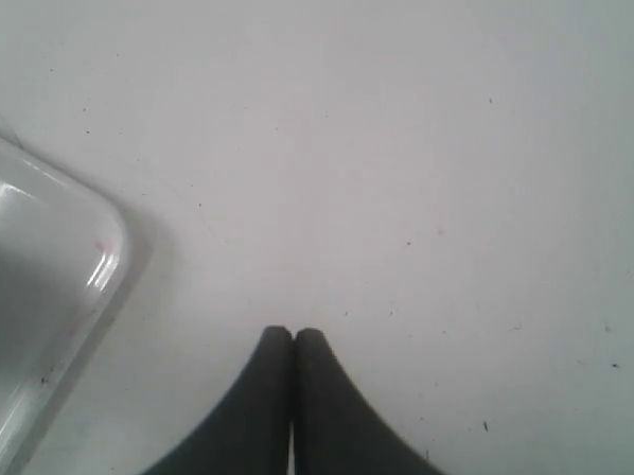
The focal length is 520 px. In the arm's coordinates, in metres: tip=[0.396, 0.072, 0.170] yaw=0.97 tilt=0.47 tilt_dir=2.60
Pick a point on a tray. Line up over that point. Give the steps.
Tray: pixel (94, 277)
Going straight down, the gripper lands at: (294, 326)
Offset right in the image ≈ -0.108 m
Offset up in the image ≈ 0.024 m
Image right, in the arm's axes = (cos(yaw), sin(yaw)) = (cos(0.97), sin(0.97)) = (0.565, 0.825)
Image up, in the arm's axes = (-sin(yaw), cos(yaw)) = (-0.825, 0.565)
Move = offset right × image right + offset up × image up = -0.108 × (0.565, 0.825) + 0.024 × (-0.825, 0.565) = (-0.081, -0.076) m
Target = tip + move = (0.396, 0.072) + (-0.081, -0.076) = (0.315, -0.004) m
Distance to move = √((-0.081)² + (-0.076)²) = 0.111 m
Lined up before the move (within 0.02 m)? 0.111 ≥ 0.02, so no
